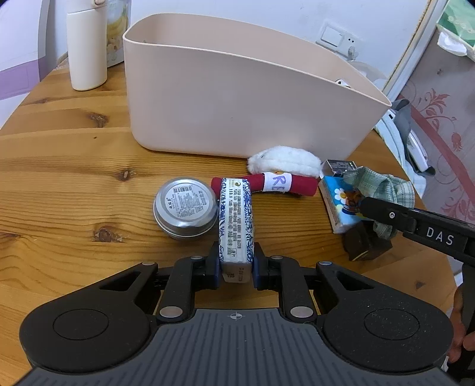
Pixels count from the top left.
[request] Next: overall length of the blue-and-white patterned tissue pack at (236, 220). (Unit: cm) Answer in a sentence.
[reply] Judging from the image, the blue-and-white patterned tissue pack at (236, 220) is about 6.9 cm long.
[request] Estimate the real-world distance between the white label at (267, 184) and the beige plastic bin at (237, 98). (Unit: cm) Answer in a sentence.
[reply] Taking depth into account, the white label and the beige plastic bin are 7.5 cm apart.
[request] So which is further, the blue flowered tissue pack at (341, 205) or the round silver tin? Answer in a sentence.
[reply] In this photo, of the blue flowered tissue pack at (341, 205) and the round silver tin, the more distant one is the blue flowered tissue pack.
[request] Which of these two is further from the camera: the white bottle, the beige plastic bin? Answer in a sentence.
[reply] Of the white bottle and the beige plastic bin, the camera is farther from the white bottle.
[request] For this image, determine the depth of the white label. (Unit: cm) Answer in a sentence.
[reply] In this image, the depth of the white label is roughly 18.6 cm.
